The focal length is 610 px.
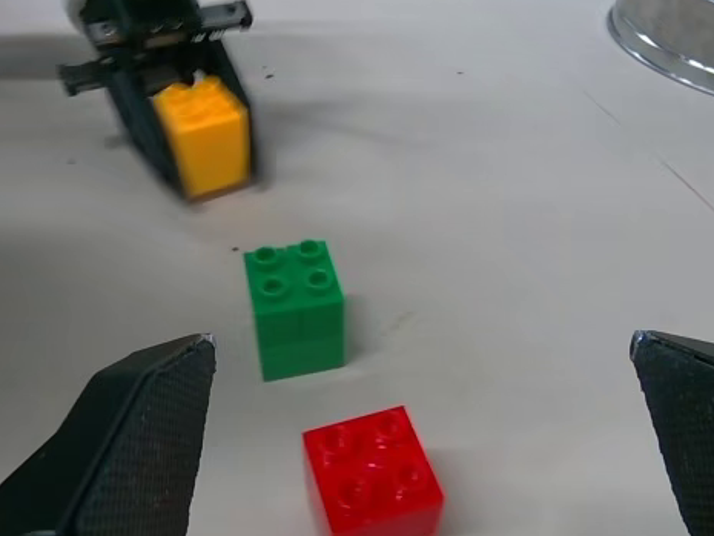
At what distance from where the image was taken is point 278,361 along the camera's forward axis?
8.16 inches

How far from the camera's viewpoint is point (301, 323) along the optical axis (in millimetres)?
200

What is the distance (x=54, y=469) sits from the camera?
0.06 m

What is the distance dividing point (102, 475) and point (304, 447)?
0.341ft

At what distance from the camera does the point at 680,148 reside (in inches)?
13.17

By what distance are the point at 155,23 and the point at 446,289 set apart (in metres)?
0.17

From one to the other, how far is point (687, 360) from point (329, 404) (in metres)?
0.14

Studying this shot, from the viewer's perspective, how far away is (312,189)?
0.944 ft

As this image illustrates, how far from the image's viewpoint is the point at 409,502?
0.497 feet

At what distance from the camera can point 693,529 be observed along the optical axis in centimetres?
8.2

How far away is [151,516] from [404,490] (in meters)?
0.09

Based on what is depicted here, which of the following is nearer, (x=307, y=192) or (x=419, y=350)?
(x=419, y=350)

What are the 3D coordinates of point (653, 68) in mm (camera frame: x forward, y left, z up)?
(412, -202, 136)

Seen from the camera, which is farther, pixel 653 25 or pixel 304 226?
pixel 653 25

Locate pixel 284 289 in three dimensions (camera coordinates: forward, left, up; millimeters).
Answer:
(197, 23, -7)

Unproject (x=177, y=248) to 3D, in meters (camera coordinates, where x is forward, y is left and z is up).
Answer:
(0.256, 0.075, 0.008)

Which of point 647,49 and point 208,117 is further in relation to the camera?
point 647,49

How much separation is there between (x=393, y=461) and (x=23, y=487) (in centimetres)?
10.9

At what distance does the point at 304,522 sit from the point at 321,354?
5.7 centimetres

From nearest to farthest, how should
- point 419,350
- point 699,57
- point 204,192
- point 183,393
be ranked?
1. point 183,393
2. point 419,350
3. point 204,192
4. point 699,57

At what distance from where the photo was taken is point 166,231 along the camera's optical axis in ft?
0.87

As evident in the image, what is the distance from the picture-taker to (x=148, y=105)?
26.9cm

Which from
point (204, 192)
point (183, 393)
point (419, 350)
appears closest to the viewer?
point (183, 393)
